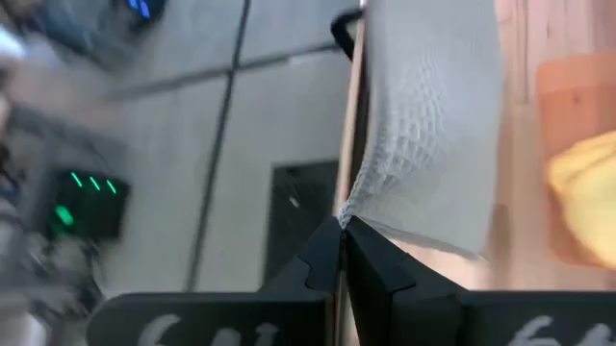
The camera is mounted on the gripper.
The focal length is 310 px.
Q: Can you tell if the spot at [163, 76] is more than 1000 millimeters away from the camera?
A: yes
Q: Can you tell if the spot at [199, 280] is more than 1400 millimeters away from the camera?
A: yes
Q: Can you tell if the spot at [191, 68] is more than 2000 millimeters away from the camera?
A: yes
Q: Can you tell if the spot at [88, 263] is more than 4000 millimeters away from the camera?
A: no
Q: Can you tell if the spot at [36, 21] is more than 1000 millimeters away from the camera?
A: yes
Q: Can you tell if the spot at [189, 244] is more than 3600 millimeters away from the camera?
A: no
